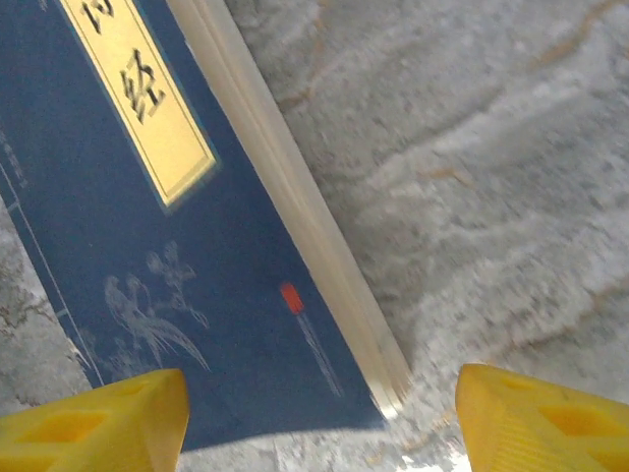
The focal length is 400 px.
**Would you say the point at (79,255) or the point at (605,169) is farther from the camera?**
point at (79,255)

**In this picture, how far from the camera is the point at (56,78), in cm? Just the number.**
13.8

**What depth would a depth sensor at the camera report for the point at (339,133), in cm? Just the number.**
10.8

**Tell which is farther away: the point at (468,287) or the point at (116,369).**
point at (116,369)

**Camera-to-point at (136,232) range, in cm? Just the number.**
13.0

